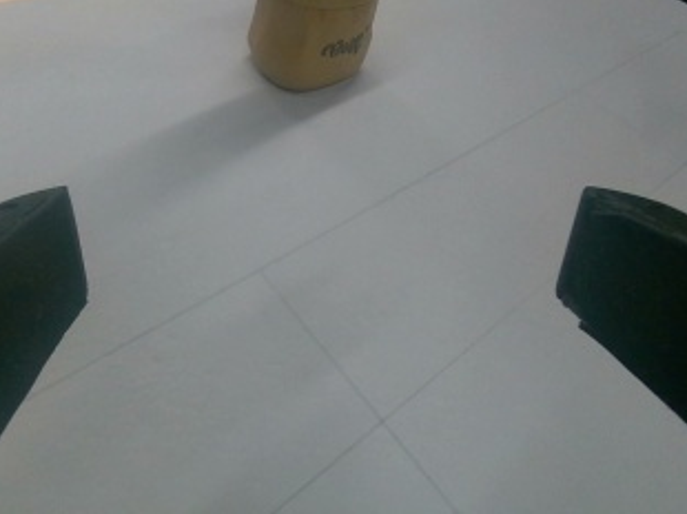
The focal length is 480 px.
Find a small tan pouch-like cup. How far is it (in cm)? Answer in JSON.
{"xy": [311, 23], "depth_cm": 29.0}
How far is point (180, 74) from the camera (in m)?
0.33
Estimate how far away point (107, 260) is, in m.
0.24
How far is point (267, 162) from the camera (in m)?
0.29
